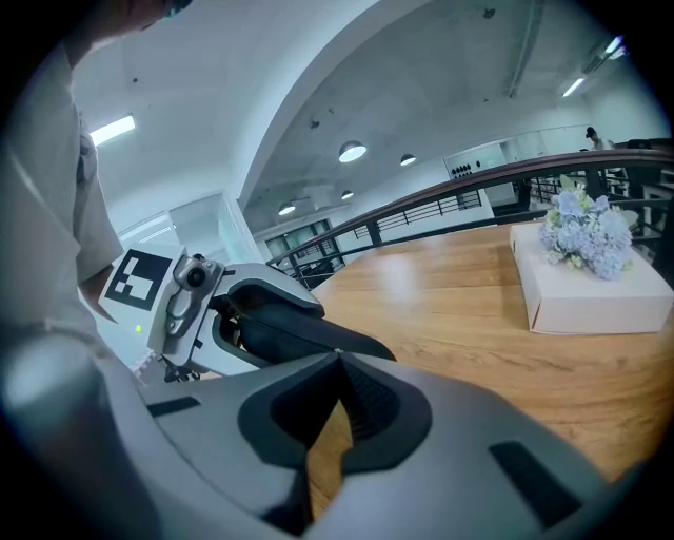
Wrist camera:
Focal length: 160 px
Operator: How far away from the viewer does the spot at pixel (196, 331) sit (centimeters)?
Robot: 10.5 centimeters
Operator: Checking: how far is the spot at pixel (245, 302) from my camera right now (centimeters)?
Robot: 15.6 centimeters
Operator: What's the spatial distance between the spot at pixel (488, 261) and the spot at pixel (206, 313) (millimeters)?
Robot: 540 millimeters
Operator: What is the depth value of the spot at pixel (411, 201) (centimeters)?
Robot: 77.2 centimeters
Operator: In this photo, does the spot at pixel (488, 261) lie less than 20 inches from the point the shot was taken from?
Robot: yes
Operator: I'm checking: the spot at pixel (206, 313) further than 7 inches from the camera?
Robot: no
